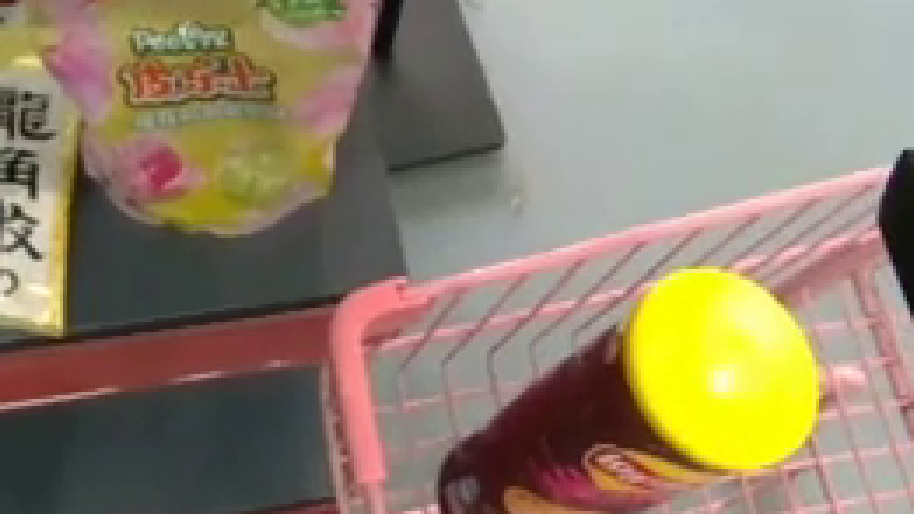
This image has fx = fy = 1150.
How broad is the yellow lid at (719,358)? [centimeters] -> 6.8 cm or so.
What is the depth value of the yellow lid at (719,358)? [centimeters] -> Somewhere near 37.4 cm.
